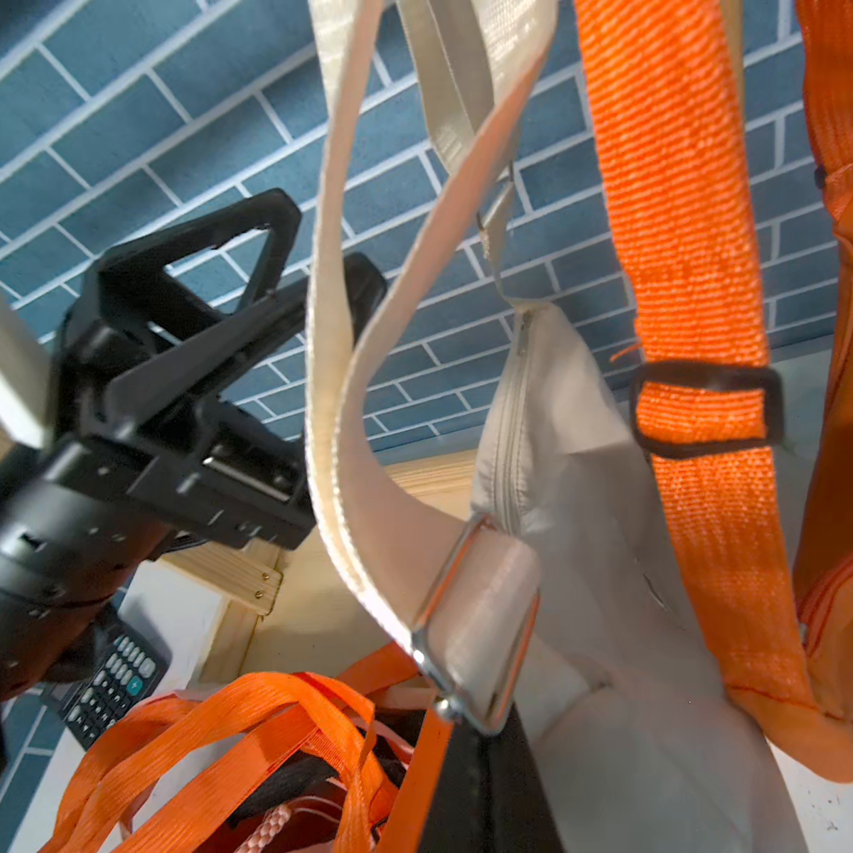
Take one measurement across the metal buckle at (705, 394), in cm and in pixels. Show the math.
Actual size ≈ 1.8 cm
Opposite edges: (705, 361), (707, 454)
Size in pixels = √((707 - 705)² + (454 - 361)²) = 93 px
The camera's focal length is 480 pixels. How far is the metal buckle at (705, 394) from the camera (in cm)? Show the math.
Distance = focal length · actual size / size in pixels = 480 · 1.8 / 93 = 9.3 cm
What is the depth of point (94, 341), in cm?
16.1
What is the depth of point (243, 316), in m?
0.164
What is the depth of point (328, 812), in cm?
37.4
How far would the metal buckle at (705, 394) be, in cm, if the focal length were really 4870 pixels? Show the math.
Distance = focal length · actual size / size in pixels = 4870 · 1.8 / 93 = 94.3 cm
